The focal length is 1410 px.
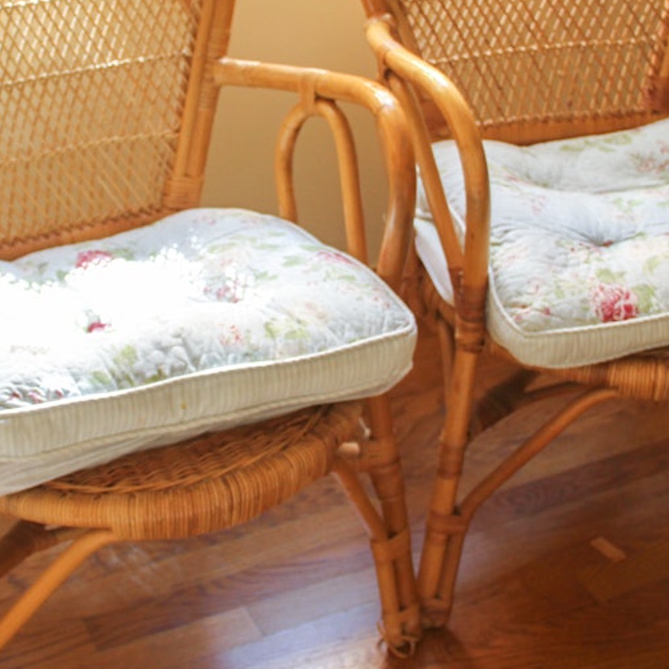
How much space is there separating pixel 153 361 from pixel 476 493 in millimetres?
510

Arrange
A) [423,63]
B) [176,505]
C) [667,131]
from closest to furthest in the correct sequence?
1. [176,505]
2. [423,63]
3. [667,131]

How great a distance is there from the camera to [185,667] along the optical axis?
5.49ft

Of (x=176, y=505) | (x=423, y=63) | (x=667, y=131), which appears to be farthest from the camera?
(x=667, y=131)

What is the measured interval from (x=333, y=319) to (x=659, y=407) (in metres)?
0.92

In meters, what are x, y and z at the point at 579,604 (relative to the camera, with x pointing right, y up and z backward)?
(0.31, -0.34, -1.78)

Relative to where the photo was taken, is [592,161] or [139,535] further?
[592,161]

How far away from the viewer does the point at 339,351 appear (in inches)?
54.3

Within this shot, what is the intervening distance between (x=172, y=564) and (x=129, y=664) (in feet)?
0.58

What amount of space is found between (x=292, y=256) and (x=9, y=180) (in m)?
0.43

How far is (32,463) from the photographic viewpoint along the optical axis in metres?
1.29

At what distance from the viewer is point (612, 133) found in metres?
1.92

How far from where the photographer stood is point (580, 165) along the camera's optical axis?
183 centimetres

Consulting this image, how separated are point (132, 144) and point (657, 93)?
75cm

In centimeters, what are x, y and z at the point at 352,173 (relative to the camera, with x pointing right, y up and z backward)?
(2, 18, -157)

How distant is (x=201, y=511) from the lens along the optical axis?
1336 millimetres

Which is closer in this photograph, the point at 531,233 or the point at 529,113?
the point at 531,233

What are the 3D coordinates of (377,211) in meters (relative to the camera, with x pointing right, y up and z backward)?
(0.07, 0.20, -2.27)

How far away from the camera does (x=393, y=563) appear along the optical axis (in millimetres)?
1641

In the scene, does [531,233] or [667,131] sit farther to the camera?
[667,131]

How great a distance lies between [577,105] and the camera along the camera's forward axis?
1.98m

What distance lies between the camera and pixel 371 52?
2.13 m

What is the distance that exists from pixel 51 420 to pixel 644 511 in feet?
3.19
